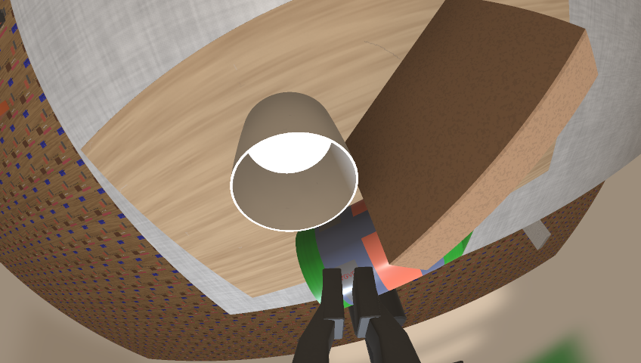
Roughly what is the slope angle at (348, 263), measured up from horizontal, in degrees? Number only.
52

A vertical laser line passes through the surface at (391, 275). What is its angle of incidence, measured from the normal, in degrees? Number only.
18

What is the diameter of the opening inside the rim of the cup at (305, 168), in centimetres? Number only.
5

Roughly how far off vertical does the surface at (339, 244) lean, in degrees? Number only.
16

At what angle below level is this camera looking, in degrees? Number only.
49

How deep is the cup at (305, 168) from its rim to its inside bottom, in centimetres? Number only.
5

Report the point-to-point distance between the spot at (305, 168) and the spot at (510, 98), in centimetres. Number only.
12

